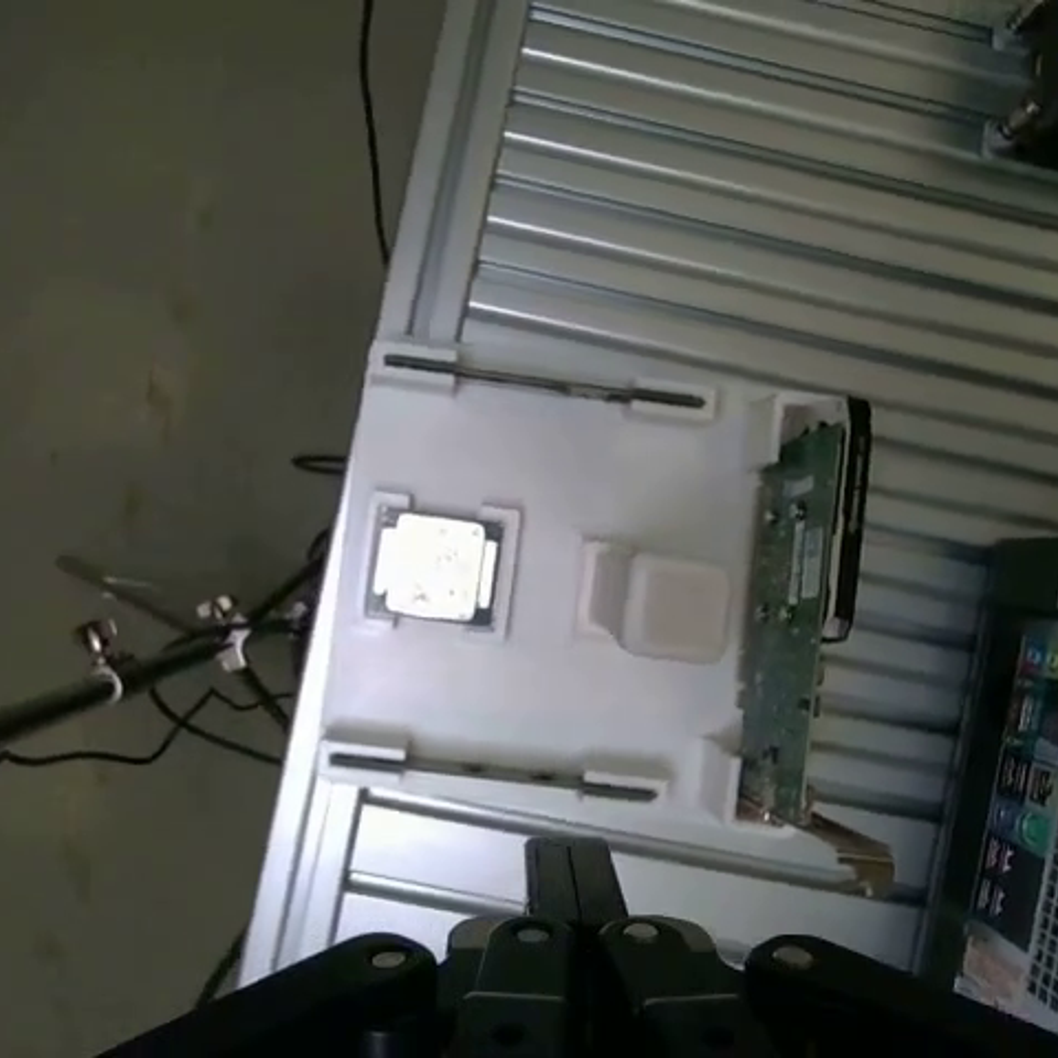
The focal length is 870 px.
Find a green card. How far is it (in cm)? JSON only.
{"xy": [790, 629], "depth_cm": 32.9}
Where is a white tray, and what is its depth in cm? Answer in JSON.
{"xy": [527, 664], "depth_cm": 37.8}
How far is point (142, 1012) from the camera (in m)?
1.212
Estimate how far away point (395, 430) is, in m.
0.380
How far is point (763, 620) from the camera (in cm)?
35.2
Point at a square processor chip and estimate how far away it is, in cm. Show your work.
Location: (435, 565)
Endpoints: (374, 559), (496, 575)
Apparent size = sqrt((496 - 374)^2 + (575 - 559)^2) = 123 px
Physical size: about 5.2 cm
Depth = focal length * physical size / apparent size = 870 * 5.2 / 123 = 36.8 cm
